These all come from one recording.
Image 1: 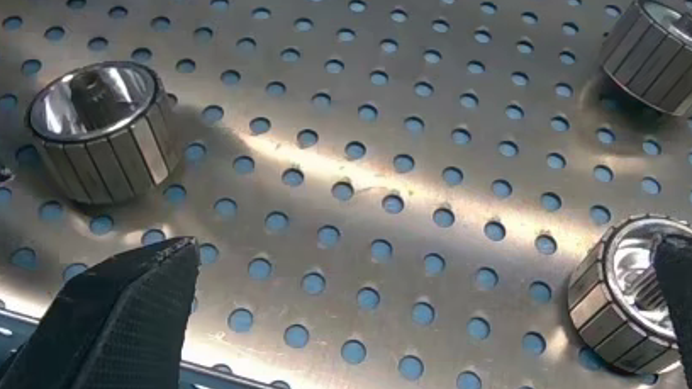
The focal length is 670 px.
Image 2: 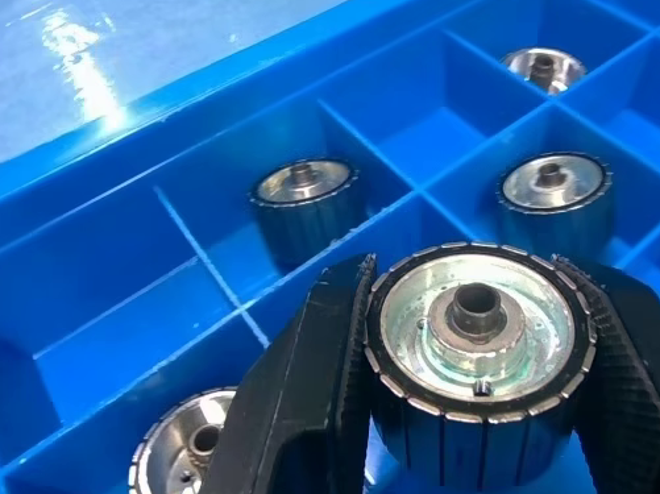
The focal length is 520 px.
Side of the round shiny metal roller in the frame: right.
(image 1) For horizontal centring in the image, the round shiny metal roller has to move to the right.
